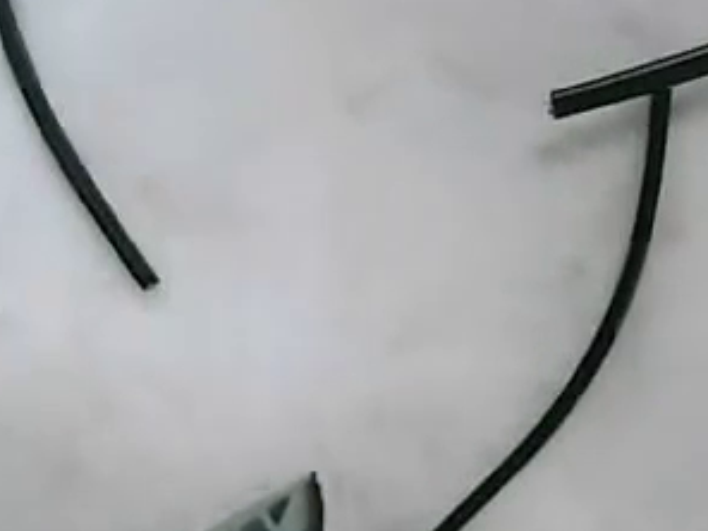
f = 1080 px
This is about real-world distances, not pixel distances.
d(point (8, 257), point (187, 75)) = 0.05 m.
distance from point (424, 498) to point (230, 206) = 0.06 m.
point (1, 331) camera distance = 0.20 m.
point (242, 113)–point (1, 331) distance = 0.06 m.
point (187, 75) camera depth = 0.19 m.
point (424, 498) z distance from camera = 0.19 m.
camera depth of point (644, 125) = 0.18 m.
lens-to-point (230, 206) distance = 0.19 m.
